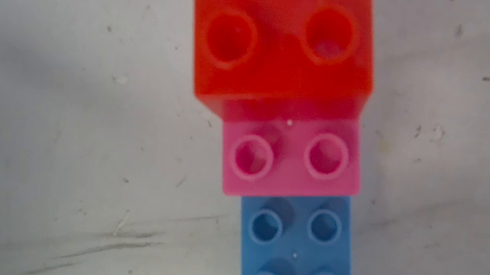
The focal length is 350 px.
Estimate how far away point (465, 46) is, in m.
0.11
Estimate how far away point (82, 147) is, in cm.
12.6
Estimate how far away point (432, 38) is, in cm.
11.5
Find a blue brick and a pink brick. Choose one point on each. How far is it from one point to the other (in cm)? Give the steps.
Blue brick: pixel (296, 256), depth ~ 9.5 cm
Pink brick: pixel (299, 158), depth ~ 8.4 cm
Offset across the image ~ 2.4 cm
Depth offset = 9.5 - 8.4 = 1.1 cm
Straight-line distance = sqrt(offset across the image**2 + depth offset**2) = sqrt(2.4**2 + 1.1**2) = 2.6 cm
